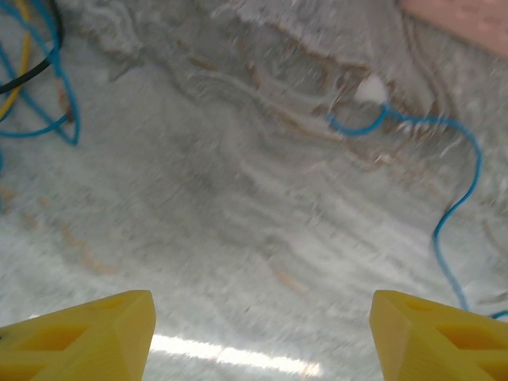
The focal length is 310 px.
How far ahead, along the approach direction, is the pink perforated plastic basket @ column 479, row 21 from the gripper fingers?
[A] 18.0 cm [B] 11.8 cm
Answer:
B
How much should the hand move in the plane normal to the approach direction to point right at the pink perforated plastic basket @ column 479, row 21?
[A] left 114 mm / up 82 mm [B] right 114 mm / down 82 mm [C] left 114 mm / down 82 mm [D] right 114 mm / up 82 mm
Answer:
D
